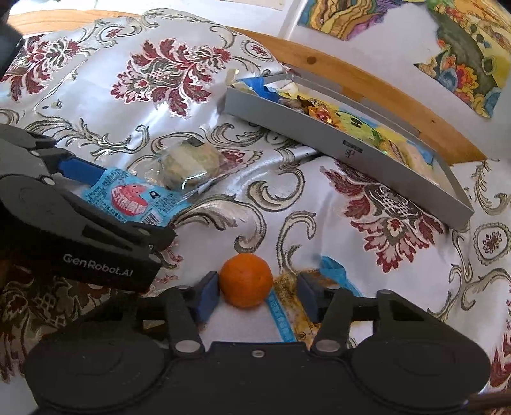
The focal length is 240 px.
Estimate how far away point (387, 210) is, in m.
0.219
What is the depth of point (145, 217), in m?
0.170
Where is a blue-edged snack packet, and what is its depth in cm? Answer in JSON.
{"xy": [119, 193], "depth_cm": 17.4}
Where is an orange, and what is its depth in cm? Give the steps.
Pixel: (245, 275)
Edge pixels: (234, 256), (258, 304)
Span in pixels = √((258 - 234)² + (304 - 256)²) = 54 px
True span ≈ 3.6 cm
Distance from the camera = focal length × true span / span in pixels = 240 × 3.6 / 54 = 16.0 cm
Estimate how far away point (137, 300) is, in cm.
7.8
